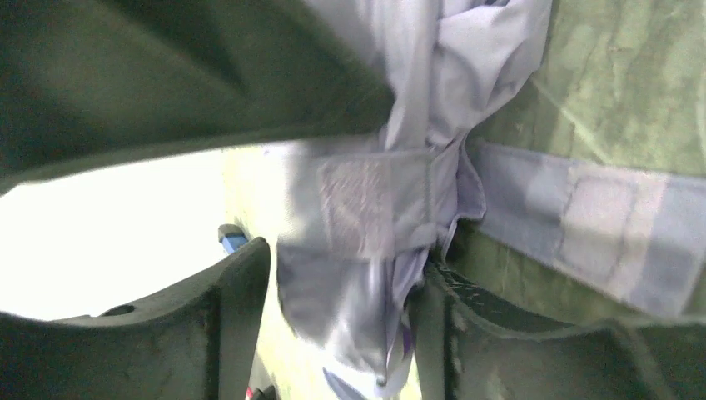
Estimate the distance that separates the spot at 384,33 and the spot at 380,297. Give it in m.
~0.073m.
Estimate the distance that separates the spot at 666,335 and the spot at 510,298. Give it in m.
~0.088m.
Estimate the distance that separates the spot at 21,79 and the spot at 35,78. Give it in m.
~0.002m.
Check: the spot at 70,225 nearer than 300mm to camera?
No.
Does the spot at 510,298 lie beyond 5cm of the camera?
Yes.
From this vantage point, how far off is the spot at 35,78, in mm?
~67mm.
